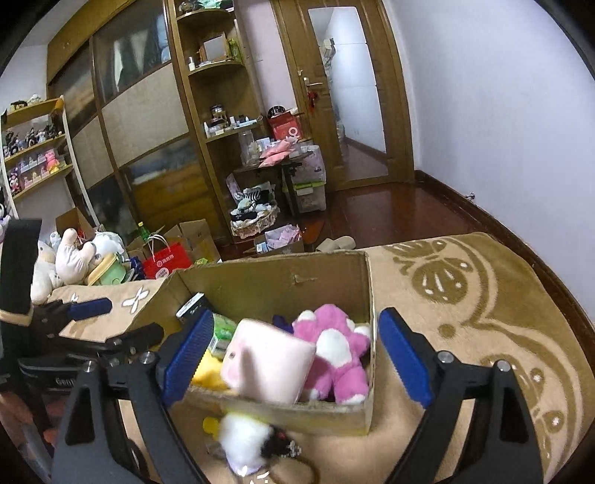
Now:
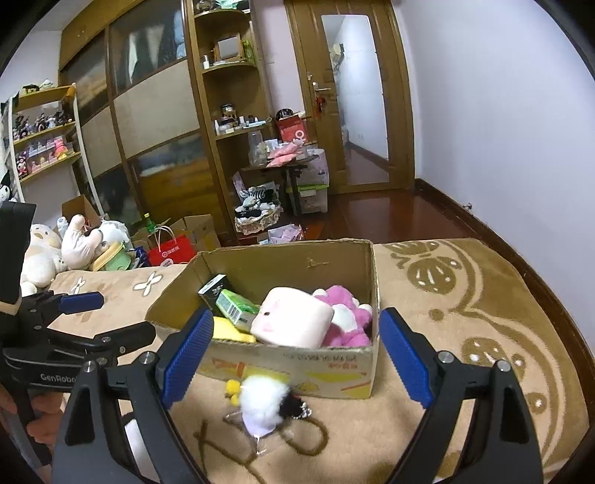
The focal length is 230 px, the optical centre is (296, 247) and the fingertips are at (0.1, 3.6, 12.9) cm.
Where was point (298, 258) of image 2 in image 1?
[281, 274]
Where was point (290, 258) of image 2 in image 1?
[273, 274]
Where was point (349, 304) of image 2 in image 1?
[342, 328]
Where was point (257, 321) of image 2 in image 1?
[224, 362]
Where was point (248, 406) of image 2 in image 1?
[227, 446]
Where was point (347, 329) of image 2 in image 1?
[338, 363]
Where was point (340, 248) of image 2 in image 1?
[329, 262]
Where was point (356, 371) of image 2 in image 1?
[347, 421]
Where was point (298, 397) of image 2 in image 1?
[284, 435]
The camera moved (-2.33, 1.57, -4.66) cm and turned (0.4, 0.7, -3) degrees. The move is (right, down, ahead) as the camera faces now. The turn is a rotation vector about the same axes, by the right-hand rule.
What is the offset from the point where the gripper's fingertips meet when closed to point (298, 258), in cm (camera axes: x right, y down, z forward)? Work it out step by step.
In image 1: (281, 274)
Lens distortion: small
With the camera's turn undone = (281, 274) rotated by (-0.4, -0.7, 3) degrees = (277, 275)
Shift in x = 277 - 298 = -21 px
Pixels from centre = 277 - 296 = -19 px
Depth = (focal length × move right - pixels from centre × move ahead) / shift = (230 × (-2.33) - (-19) × (-4.66)) / (-21) = (-535.9 - 88.54) / (-21) = -624.44 / (-21) = 29.7 cm
Right of the camera = (x - centre x) × depth / focal length = (298 - 296) × 29.7 / 230 = 0.3 cm
Down from the camera = (y - centre y) × depth / focal length = (258 - 247) × 29.7 / 230 = 1.4 cm
Offset = (right, down, depth) - fingertips = (0.3, 1.4, 29.7) - (0.1, 3.6, 12.9) = (0.2, -2.2, 16.8) cm
Between the fingers? no
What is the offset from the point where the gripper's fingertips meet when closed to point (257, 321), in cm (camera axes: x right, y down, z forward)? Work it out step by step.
In image 1: (224, 362)
Lens distortion: too large to triangulate
Depth by eye ≈ 19.4 cm
Right of the camera ≈ -3.4 cm
Down from the camera ≈ 6.6 cm
Offset = (right, down, depth) - fingertips = (-3.4, 6.6, 19.4) - (0.1, 3.6, 12.9) = (-3.5, 3.0, 6.5) cm
Between the fingers? no
